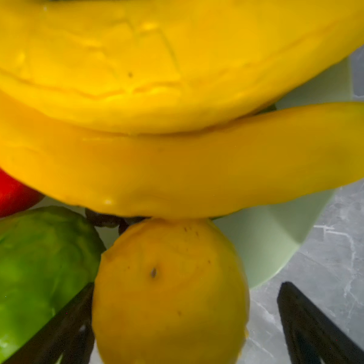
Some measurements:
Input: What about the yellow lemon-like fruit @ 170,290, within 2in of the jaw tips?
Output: Yes
